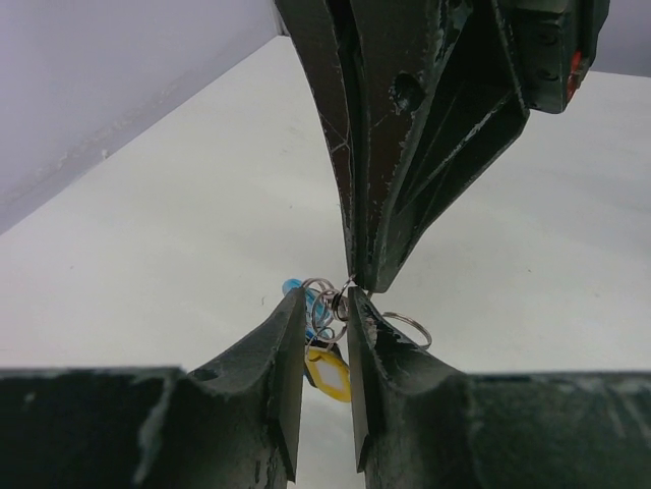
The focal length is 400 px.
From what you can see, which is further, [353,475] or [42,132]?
[42,132]

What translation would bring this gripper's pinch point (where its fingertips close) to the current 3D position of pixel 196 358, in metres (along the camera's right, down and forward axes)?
(-0.116, 0.082, 0.200)

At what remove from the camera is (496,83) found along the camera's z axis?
110 millimetres

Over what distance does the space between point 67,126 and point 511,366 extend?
0.63 metres

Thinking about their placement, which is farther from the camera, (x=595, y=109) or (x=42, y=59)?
(x=42, y=59)

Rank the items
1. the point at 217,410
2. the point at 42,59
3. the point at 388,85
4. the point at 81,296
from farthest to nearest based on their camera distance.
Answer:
1. the point at 42,59
2. the point at 81,296
3. the point at 388,85
4. the point at 217,410

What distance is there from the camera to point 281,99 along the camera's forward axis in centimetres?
62.4

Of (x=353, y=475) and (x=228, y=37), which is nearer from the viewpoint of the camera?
(x=353, y=475)

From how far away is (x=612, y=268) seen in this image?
0.34 m

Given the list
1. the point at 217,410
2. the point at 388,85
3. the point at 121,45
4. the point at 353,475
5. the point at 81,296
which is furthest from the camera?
the point at 121,45

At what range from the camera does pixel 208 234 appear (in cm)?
45.0

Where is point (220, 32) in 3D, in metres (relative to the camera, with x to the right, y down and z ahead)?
(-0.204, -0.387, 0.721)

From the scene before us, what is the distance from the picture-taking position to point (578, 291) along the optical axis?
0.33 m

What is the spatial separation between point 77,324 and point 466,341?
37.2 centimetres

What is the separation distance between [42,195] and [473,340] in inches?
23.24

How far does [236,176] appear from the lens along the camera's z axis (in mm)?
512

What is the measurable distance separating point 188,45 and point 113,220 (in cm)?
36.1

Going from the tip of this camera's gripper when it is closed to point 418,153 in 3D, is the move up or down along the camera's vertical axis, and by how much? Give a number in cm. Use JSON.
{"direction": "up", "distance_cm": 4.6}

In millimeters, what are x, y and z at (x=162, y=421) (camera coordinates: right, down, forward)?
(-14, 14, 32)

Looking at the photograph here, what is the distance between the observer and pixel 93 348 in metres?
0.37

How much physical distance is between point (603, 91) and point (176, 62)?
64.3 centimetres

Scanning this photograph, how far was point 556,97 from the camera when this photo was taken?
0.11 meters

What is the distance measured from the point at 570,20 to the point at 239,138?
52.8 cm

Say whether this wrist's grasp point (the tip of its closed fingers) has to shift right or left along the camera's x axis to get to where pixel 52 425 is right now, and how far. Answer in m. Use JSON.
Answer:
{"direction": "left", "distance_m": 0.020}

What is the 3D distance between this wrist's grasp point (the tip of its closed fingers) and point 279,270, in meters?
0.25

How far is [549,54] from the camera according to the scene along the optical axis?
0.316ft

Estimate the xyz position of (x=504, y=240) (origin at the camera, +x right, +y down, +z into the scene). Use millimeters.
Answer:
(163, -3, 375)
